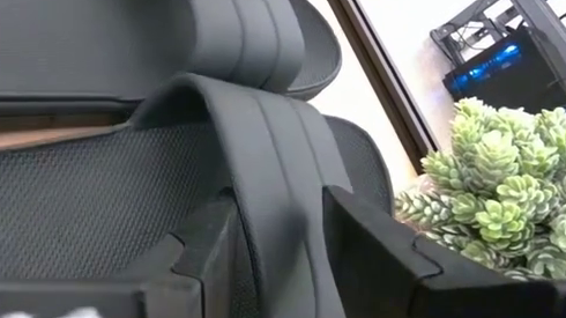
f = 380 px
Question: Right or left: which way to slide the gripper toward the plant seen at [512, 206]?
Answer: Right.

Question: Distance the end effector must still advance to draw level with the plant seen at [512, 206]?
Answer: Roughly 46 millimetres.

